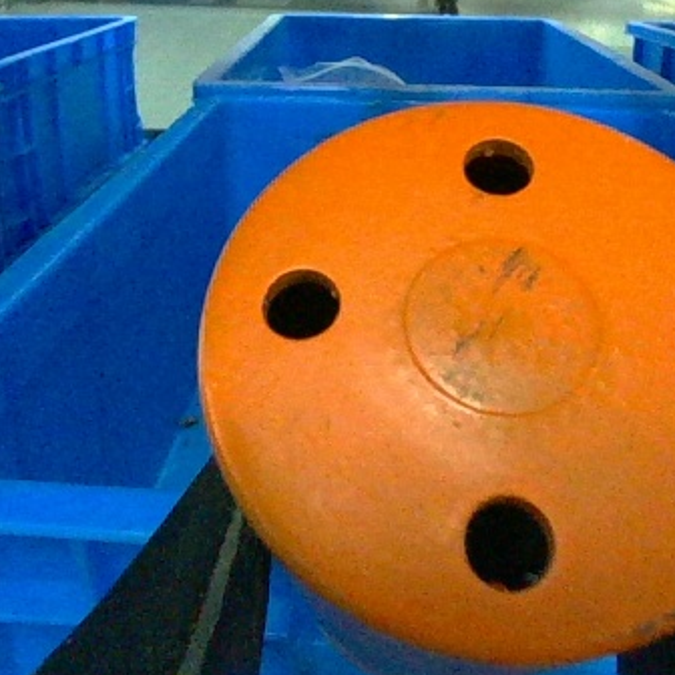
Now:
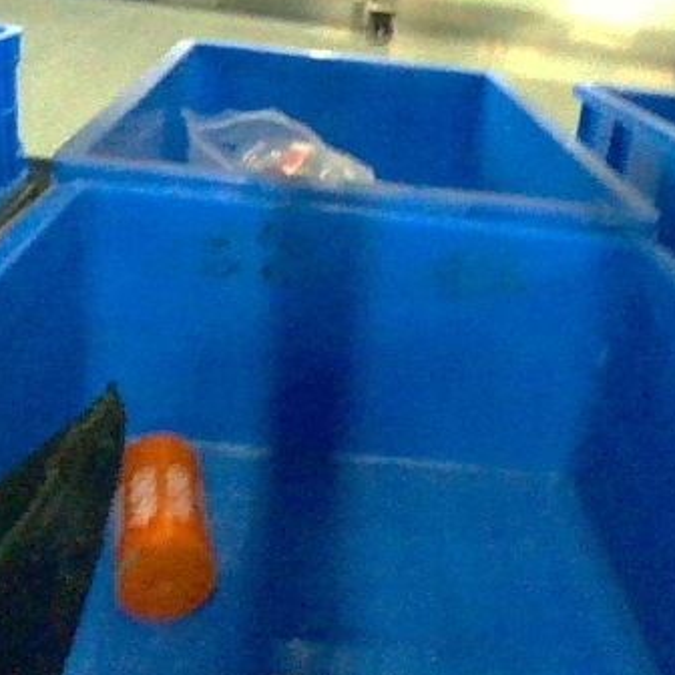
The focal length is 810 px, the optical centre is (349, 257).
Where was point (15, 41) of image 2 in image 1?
[131, 27]
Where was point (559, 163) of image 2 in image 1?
[608, 72]
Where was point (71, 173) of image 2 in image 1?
[210, 92]
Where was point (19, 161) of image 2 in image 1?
[139, 131]
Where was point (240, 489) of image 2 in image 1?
hidden
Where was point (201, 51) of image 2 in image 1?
[290, 21]
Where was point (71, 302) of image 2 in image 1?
[217, 186]
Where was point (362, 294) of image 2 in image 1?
hidden
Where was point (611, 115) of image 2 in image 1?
[660, 41]
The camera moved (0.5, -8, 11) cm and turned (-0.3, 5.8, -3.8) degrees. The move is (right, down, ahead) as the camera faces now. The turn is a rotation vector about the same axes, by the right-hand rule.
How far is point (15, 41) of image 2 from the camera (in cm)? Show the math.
In image 1: (131, 27)
Lens distortion: small
Without the rotation = (131, 27) rotated by (0.3, -5.8, 3.8) degrees = (57, -2)
Parallax in y = -2 - 41 = -43 px
Pixels from centre = -2 - 257 = -259 px
Depth = (focal length * move down - pixels from centre * move ahead) / parallax = (810 * (-8) - (-259) * 11) / (-43) = (-6480 - (-2849)) / (-43) = -3631 / (-43) = 84.4 cm
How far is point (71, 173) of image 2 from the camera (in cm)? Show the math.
In image 1: (210, 92)
Lens distortion: small
Without the rotation = (210, 92) rotated by (0.3, -5.8, 3.8) degrees = (135, 72)
Parallax in y = 72 - 173 = -101 px
Pixels from centre = 72 - 257 = -185 px
Depth = (focal length * move down - pixels from centre * move ahead) / parallax = (810 * (-8) - (-185) * 11) / (-101) = (-6480 - (-2035)) / (-101) = -4445 / (-101) = 44.0 cm
